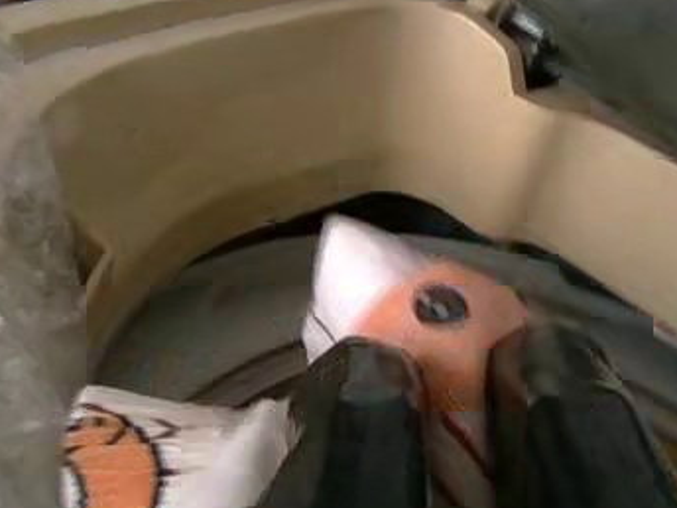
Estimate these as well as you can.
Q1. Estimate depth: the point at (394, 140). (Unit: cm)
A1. Depth: 42.1 centimeters.

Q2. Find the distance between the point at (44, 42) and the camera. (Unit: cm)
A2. Its depth is about 24.8 centimeters.

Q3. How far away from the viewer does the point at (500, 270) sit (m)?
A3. Somewhere near 0.397 meters.

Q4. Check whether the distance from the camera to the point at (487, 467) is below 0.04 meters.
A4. No

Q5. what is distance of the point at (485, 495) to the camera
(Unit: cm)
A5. Around 7.9 centimeters.

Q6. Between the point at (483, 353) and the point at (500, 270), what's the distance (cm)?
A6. roughly 31.2 centimeters

